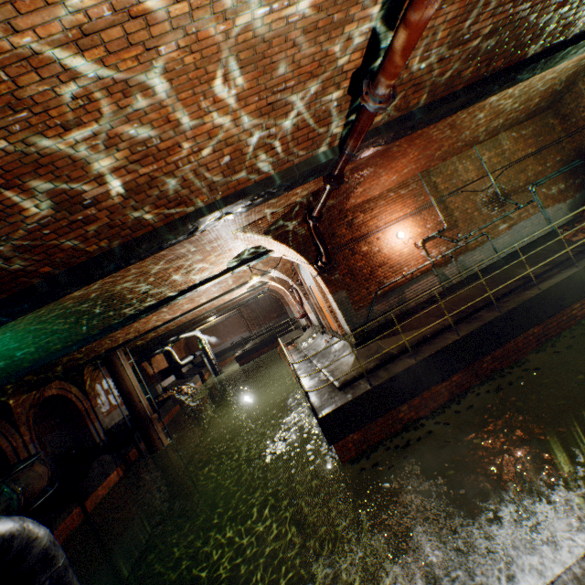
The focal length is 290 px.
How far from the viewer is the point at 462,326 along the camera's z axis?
7.66 meters

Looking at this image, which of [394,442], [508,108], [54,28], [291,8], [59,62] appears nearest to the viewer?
[54,28]

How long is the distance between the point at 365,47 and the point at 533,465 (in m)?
9.41

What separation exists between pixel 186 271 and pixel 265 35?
20.8 feet

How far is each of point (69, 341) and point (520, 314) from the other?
12.1 meters

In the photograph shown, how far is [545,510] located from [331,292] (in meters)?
7.31

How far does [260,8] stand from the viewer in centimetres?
223

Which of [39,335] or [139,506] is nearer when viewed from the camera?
[39,335]

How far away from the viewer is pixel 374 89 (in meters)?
3.00

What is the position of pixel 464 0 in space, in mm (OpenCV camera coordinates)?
(1878, -3183, 3188)

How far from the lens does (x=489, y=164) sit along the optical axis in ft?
32.9

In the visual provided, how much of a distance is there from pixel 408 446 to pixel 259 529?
30.9 ft

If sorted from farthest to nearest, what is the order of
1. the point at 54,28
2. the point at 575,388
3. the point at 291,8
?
the point at 575,388 → the point at 291,8 → the point at 54,28

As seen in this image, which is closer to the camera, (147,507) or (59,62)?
(59,62)

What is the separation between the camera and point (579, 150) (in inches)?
401

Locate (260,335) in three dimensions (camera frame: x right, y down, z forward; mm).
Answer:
(-3716, 4868, 33500)

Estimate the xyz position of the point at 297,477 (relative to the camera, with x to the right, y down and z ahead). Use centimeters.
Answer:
(24, 890, 1406)

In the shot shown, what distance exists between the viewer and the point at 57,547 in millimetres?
4352

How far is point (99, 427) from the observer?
57.4 ft

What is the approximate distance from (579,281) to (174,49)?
9.90 metres

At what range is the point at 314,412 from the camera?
7.04 m

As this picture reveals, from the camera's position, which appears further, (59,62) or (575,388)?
(575,388)

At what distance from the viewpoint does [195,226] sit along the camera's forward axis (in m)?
4.29
